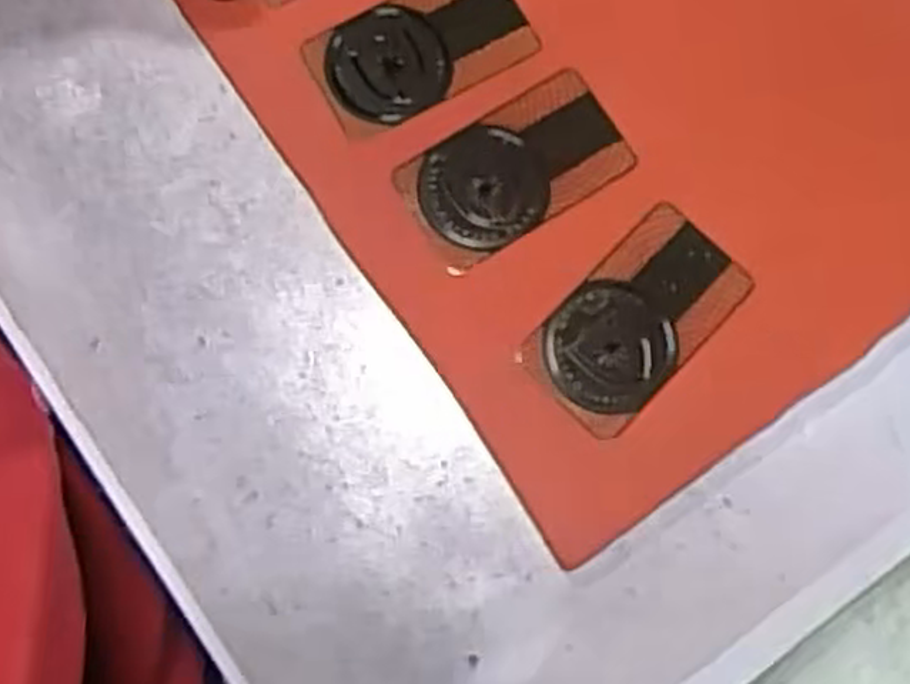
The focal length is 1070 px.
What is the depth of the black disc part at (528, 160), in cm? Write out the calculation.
Endpoints: (421, 229), (608, 114)
Real span ≈ 8.7 cm
Apparent span = √((608 − 421)² + (229 − 114)²) = 220 px
Depth = focal length × real span ÷ apparent span = 1070 × 8.7 ÷ 220 = 42.3 cm
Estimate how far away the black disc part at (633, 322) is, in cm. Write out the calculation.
Endpoints: (714, 241), (560, 404)
Real span ≈ 8.6 cm
Apparent span = √((714 − 560)² + (404 − 241)²) = 224 px
Depth = focal length × real span ÷ apparent span = 1070 × 8.6 ÷ 224 = 41.1 cm
